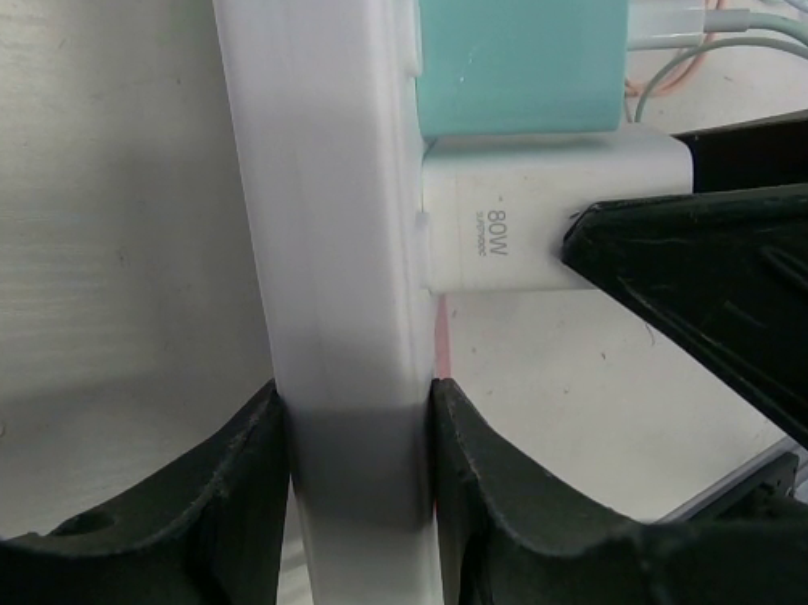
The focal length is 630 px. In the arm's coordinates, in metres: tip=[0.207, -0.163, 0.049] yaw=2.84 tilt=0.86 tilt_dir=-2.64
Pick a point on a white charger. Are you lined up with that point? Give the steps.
White charger: pixel (502, 197)
Spot straight below the gripper: (273, 335)
Gap right in the image ≈ 0.016 m
Gap up in the image ≈ 0.046 m
Image right, in the arm's axes = (cos(yaw), sin(yaw)) = (cos(2.84), sin(2.84)) = (-0.955, 0.297)
Image up, in the arm's axes = (-sin(yaw), cos(yaw)) = (-0.297, -0.955)
Move = gap right × image right + gap up × image up = 0.016 × (-0.955, 0.297) + 0.046 × (-0.297, -0.955) = (-0.029, -0.039) m
Goal = tip + move = (0.207, -0.163) + (-0.029, -0.039) = (0.178, -0.202) m
Distance to move = √((-0.029)² + (-0.039)²) = 0.049 m
Lined up (within 0.02 m)? 0.049 ≥ 0.02, so no
